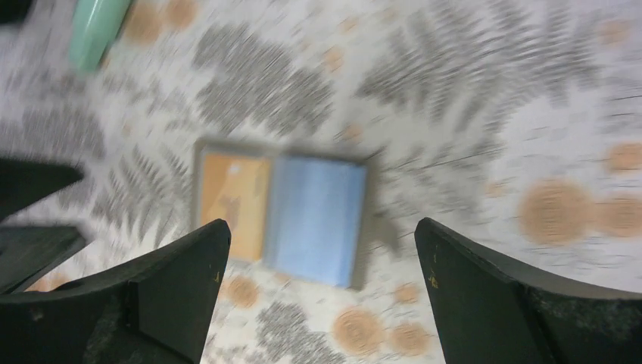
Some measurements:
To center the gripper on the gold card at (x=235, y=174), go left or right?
left
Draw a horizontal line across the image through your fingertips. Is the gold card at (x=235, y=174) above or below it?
above
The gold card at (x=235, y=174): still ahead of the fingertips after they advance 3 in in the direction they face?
yes
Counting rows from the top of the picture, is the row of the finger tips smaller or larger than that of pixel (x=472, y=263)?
smaller
